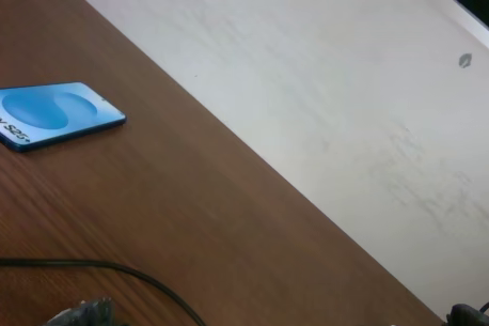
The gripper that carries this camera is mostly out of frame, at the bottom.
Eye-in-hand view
For the fingertips to be even with the phone, the arm must advance 26.8 cm.
Taken left-right from the claw, the phone is located 24.6 cm to the left.
